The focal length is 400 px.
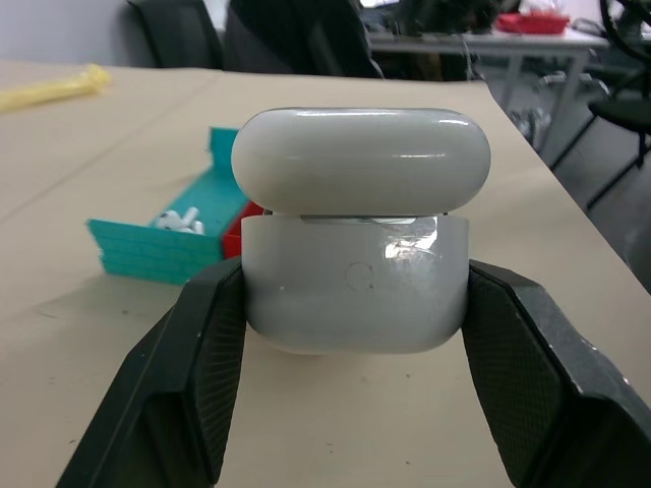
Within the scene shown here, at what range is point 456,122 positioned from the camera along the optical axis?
7.9cm

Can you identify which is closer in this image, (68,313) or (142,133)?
(68,313)

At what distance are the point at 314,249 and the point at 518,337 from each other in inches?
1.62

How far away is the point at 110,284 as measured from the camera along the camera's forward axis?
0.23 meters

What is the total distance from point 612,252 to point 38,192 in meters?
0.45

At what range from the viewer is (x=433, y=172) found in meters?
0.08

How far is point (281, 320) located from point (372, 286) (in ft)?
0.07

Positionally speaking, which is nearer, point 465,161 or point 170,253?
point 465,161

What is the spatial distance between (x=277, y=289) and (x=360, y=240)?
2.0cm

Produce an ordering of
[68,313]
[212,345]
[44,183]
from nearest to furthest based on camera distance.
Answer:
[212,345] → [68,313] → [44,183]

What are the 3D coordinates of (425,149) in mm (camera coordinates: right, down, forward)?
(20, -19, 76)

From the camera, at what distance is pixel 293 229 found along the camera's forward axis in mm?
83

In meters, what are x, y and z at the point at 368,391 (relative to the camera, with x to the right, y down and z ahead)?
(0.018, 0.057, 0.155)

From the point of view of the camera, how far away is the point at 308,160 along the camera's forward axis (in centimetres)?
7.7

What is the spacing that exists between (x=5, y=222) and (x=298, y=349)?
31.2 centimetres

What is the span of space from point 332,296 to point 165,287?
170 millimetres

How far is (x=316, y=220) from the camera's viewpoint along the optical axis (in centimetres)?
8.2

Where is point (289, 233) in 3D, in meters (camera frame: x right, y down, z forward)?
(-0.007, -0.003, 0.083)

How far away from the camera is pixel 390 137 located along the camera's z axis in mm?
77

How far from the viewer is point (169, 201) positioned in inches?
12.27

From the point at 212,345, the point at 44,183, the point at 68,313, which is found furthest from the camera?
the point at 44,183

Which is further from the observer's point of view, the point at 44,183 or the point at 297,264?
the point at 44,183

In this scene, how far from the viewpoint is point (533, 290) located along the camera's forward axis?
0.07 metres
